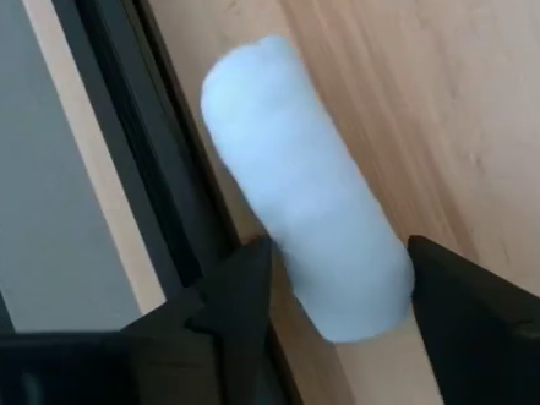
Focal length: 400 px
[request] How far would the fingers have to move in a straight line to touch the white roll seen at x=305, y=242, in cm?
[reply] roughly 1.9 cm
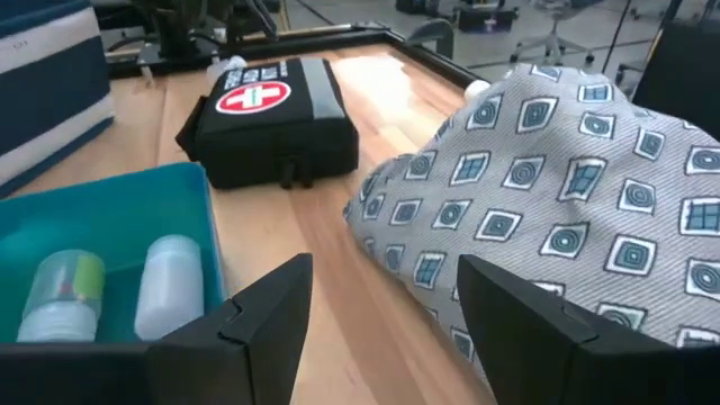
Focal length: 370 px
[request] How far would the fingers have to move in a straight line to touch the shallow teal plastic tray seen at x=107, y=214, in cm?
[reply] roughly 21.0 cm
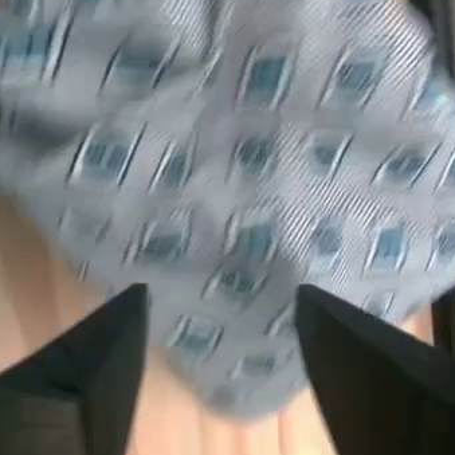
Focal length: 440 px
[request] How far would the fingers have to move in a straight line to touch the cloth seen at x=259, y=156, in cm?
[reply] roughly 5.9 cm
